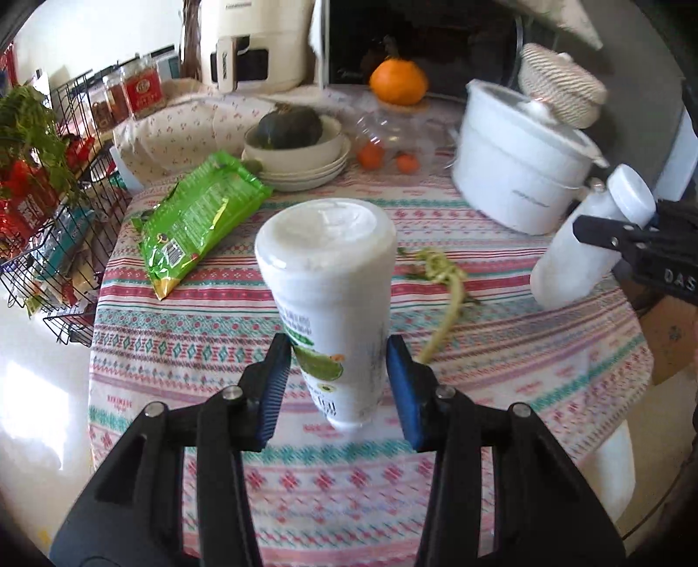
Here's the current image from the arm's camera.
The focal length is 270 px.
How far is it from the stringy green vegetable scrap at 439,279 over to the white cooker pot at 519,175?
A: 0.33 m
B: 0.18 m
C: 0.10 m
B
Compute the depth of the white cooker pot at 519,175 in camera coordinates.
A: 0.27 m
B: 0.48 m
A
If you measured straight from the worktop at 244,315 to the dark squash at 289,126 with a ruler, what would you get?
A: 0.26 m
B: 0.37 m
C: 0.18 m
A
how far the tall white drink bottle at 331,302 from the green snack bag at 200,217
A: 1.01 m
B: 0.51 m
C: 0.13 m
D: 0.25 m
D
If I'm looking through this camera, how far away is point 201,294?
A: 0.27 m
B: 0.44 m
A
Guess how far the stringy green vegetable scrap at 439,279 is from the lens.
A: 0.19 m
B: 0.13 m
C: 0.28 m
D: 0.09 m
C
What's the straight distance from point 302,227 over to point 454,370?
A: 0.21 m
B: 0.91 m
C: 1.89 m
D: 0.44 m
A
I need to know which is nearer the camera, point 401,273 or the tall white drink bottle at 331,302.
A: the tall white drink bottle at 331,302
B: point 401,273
A
